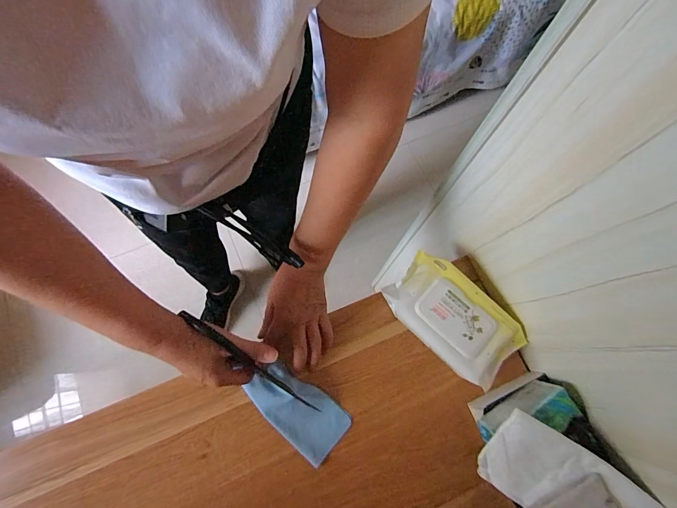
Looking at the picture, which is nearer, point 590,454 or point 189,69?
point 189,69

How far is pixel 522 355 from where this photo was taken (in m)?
0.463

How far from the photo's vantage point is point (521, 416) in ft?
1.212

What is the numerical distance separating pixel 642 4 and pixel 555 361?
0.353 meters

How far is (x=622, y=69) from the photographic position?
8.87 inches

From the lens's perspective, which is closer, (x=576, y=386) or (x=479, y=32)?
(x=576, y=386)

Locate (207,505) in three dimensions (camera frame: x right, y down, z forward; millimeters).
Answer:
(-159, 305, 414)

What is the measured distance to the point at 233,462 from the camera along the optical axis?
1.399 ft

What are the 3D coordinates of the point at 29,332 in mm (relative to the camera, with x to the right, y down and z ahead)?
(-1365, 347, 1510)

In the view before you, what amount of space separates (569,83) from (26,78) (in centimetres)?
34.5

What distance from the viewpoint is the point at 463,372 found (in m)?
0.425

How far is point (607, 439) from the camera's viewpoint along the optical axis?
366 mm

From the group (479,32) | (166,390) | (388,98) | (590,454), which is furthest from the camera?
(479,32)

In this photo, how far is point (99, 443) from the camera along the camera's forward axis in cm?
42.5

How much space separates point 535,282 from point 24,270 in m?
0.487

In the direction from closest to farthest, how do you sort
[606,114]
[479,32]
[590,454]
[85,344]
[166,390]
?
[606,114], [590,454], [166,390], [479,32], [85,344]

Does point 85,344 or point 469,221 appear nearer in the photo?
point 469,221

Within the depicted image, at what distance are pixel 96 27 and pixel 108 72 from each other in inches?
0.90

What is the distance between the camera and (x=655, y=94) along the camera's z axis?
0.214 metres

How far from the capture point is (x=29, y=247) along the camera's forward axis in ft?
0.918

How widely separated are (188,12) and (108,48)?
2.04 inches

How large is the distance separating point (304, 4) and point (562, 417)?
0.446m

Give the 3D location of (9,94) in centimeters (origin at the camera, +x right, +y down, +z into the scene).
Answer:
(-16.8, -8.2, 17.5)
